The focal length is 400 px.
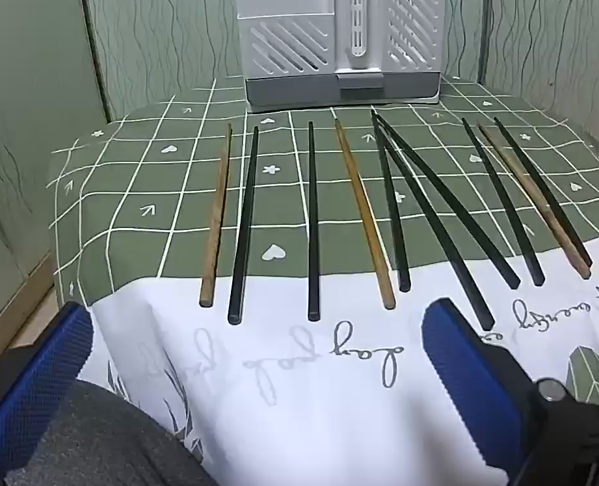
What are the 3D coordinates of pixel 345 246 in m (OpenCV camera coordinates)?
(0.031, 0.003, 0.267)

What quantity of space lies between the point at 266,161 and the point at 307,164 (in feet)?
0.122

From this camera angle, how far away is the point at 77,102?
0.802 metres

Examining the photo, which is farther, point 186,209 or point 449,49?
point 449,49

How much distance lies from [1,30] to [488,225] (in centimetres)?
82.8

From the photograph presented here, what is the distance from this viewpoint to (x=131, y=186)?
0.319 metres

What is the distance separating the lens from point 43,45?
0.638 metres

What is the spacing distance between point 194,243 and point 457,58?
70.8 centimetres

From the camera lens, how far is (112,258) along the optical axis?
0.848ft

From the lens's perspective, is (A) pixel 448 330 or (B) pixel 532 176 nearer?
(A) pixel 448 330

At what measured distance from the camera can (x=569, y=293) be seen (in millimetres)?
221

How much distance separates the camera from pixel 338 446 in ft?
0.547

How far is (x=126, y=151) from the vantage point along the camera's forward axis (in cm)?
36.6

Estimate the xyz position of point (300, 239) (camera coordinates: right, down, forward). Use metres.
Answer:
(0.001, -0.002, 0.272)

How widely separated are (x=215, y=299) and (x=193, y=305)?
0.013 m

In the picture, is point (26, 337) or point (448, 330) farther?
point (26, 337)

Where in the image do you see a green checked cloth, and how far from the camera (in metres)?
[153, 182], 0.324 metres

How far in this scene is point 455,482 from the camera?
0.149 metres
